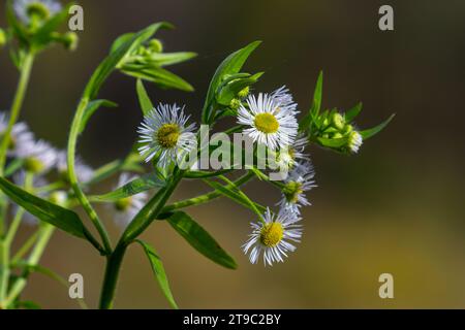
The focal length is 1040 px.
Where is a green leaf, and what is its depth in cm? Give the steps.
Pixel: (119, 57)
Edges: (84, 92), (166, 23)
Apparent size = √((166 - 84)² + (92 - 23)²) = 107 px
Physical size ≈ 3.0 cm
Distance from the camera = focal length × physical size / apparent size = 1040 × 3.0 / 107 = 29.2 cm
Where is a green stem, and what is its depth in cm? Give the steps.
Pixel: (73, 176)
Edges: (80, 102), (106, 253)
Apparent size = √((106 - 80)² + (253 - 102)²) = 153 px
Physical size ≈ 4.0 cm
Distance from the camera = focal length × physical size / apparent size = 1040 × 4.0 / 153 = 27.2 cm
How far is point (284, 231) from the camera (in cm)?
26.5
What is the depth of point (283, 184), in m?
0.266
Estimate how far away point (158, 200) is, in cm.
26.8
